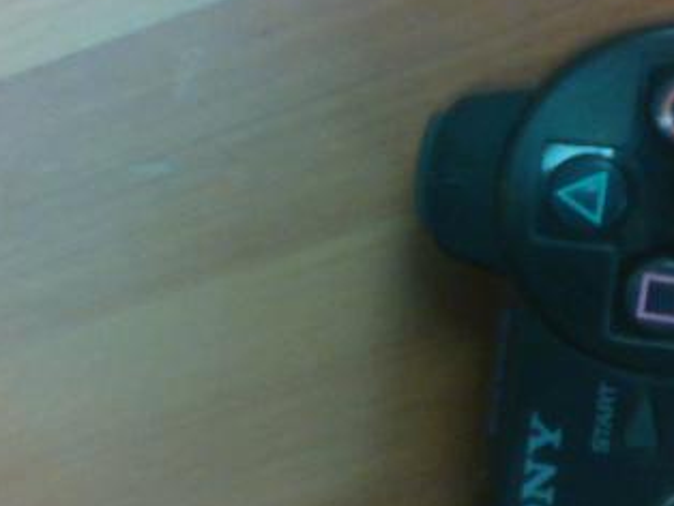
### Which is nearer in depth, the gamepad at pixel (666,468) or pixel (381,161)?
the gamepad at pixel (666,468)

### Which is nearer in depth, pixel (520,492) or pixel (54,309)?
pixel (520,492)

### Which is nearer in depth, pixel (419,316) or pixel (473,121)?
pixel (473,121)

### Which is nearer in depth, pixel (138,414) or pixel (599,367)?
pixel (599,367)

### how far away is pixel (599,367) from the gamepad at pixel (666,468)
0.6 in

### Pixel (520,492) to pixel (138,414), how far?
2.9 in

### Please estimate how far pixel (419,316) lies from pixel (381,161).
1.1 in

